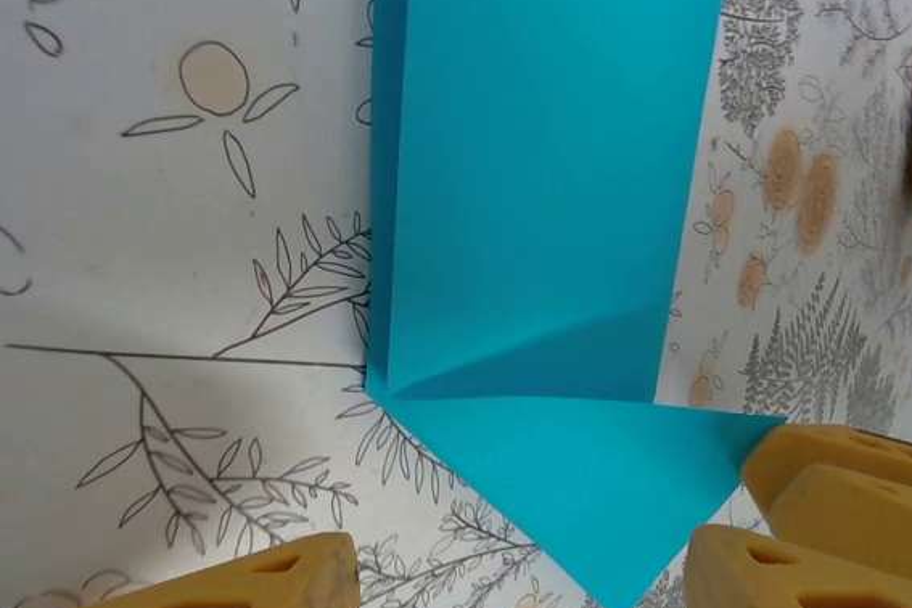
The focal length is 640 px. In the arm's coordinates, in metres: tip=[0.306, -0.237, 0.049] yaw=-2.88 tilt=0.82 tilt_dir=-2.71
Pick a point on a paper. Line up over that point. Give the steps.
Paper: pixel (547, 179)
Going straight down, the gripper lands at: (371, 467)
Offset right in the picture ≈ 0.043 m
Offset up in the picture ≈ 0.051 m
Picture right, in the arm's axes = (cos(yaw), sin(yaw)) = (cos(-2.88), sin(-2.88)) = (-0.966, -0.259)
Picture up, in the arm's axes = (-sin(yaw), cos(yaw)) = (0.259, -0.966)
Move = offset right × picture right + offset up × picture up = 0.043 × (-0.966, -0.259) + 0.051 × (0.259, -0.966) = (-0.028, -0.060) m
New position = tip + move = (0.306, -0.237) + (-0.028, -0.060) = (0.278, -0.297) m
Length of the move = √((-0.028)² + (-0.060)²) = 0.066 m
Lined up before moving (within 0.02 m)? 0.066 ≥ 0.02, so no
